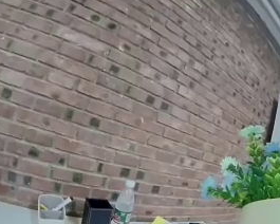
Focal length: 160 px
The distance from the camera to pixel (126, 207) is 659 millimetres.
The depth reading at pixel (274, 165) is 134 millimetres.
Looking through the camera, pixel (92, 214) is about 532 millimetres away.
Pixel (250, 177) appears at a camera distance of 152 millimetres.
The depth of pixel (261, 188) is 134 millimetres.
